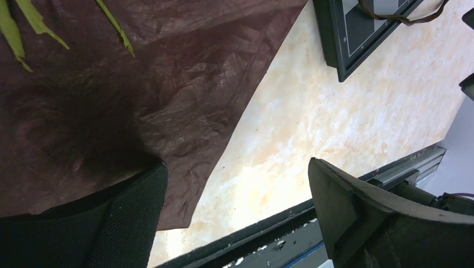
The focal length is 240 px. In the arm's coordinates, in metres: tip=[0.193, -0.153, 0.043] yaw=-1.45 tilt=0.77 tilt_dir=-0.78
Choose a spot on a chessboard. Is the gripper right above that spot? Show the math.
Chessboard: pixel (352, 33)
Going straight down, the gripper lands at: (215, 146)
Error right in the image ≈ 0.115 m
Error up in the image ≈ 0.074 m
Image right, in the arm's axes = (cos(yaw), sin(yaw)) = (cos(-1.45), sin(-1.45)) = (0.121, -0.993)
Image up, in the arm's axes = (-sin(yaw), cos(yaw)) = (0.993, 0.121)
Move = error right × image right + error up × image up = 0.115 × (0.121, -0.993) + 0.074 × (0.993, 0.121) = (0.087, -0.105) m
Goal = tip + move = (0.193, -0.153) + (0.087, -0.105) = (0.280, -0.258) m
Distance to move = √(0.087² + (-0.105)²) = 0.136 m
Lined up (within 0.02 m)? 0.136 ≥ 0.02, so no
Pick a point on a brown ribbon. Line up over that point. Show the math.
Brown ribbon: pixel (408, 22)
Going straight down, the gripper lands at: (215, 146)
Error right in the image ≈ 0.204 m
Error up in the image ≈ 0.083 m
Image right, in the arm's axes = (cos(yaw), sin(yaw)) = (cos(-1.45), sin(-1.45)) = (0.121, -0.993)
Image up, in the arm's axes = (-sin(yaw), cos(yaw)) = (0.993, 0.121)
Move = error right × image right + error up × image up = 0.204 × (0.121, -0.993) + 0.083 × (0.993, 0.121) = (0.107, -0.193) m
Goal = tip + move = (0.193, -0.153) + (0.107, -0.193) = (0.300, -0.346) m
Distance to move = √(0.107² + (-0.193)²) = 0.221 m
Lined up before moving (within 0.02 m)? 0.221 ≥ 0.02, so no
